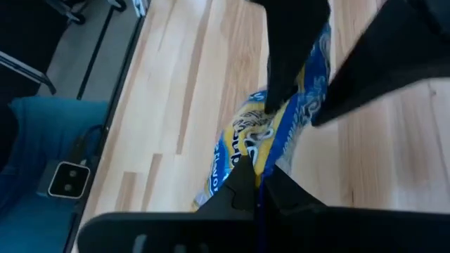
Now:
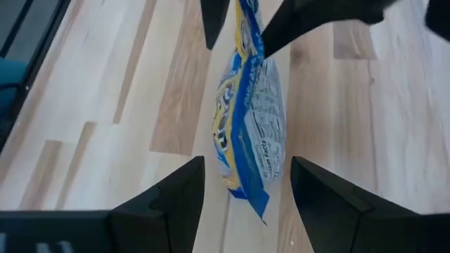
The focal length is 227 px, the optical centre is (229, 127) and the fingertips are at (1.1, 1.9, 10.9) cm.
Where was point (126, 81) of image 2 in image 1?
[185, 114]
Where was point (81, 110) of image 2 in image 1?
[150, 144]
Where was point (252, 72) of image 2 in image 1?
[296, 112]
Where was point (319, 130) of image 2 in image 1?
[376, 150]
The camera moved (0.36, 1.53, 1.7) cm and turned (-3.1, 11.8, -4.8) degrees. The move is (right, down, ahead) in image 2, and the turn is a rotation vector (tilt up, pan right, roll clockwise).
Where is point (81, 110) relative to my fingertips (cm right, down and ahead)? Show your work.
Same point in image 1: (150, 144)
Lens distortion: small
With the camera's turn undone = (150, 144) rotated by (3.1, -11.8, 4.8) degrees = (92, 123)
Parallax in y = 123 − 110 = 13 px
Pixels from centre = 123 − 127 = -4 px
Depth = (focal length × move down − pixels from centre × move ahead) / parallax = (227 × 1.53 − (-4) × 1.7) / 13 = (347.31 − (-6.8)) / 13 = 354.11 / 13 = 27.2 cm
Right of the camera ≈ -17.9 cm
Down from the camera ≈ -2.0 cm
Offset = (right, down, depth) − fingertips = (-17.9, -2.0, 27.2) − (1.1, 1.9, 10.9) = (-19.0, -3.9, 16.3) cm
Would closing now pinch that exact spot? no
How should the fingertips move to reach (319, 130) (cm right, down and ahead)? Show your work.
Same point in image 1: (376, 150)
Lens distortion: small
With the camera's turn undone = (376, 150) rotated by (3.1, -11.8, 4.8) degrees = (315, 145)
Parallax in y = 145 − 130 = 15 px
Pixels from centre = 145 − 127 = 18 px
Depth = (focal length × move down − pixels from centre × move ahead) / parallax = (227 × 1.53 − 18 × 1.7) / 15 = (347.31 − 30.6) / 15 = 316.71 / 15 = 21.1 cm
Right of the camera = (x − centre x) × depth / focal length = (319 − 229) × 21.1 / 227 = 8.4 cm
Down from the camera = (y − centre y) × depth / focal length = (130 − 127) × 21.1 / 227 = 0.3 cm
Offset = (right, down, depth) − fingertips = (8.4, 0.3, 21.1) − (1.1, 1.9, 10.9) = (7.3, -1.6, 10.2) cm
Would closing now pinch that exact spot? no
